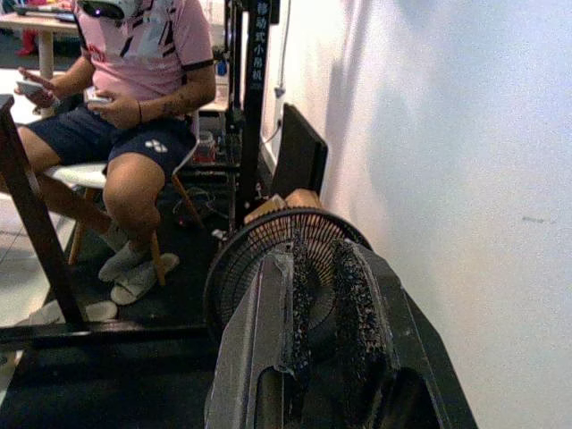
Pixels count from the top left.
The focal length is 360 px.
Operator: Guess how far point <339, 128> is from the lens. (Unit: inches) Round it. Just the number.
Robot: 44
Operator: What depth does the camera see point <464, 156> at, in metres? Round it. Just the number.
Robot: 0.63
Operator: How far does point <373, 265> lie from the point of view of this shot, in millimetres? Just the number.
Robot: 87
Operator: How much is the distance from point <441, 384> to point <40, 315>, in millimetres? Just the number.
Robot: 1194
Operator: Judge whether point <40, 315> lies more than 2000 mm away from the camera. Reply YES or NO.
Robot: NO
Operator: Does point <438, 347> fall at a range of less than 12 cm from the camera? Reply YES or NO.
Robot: YES
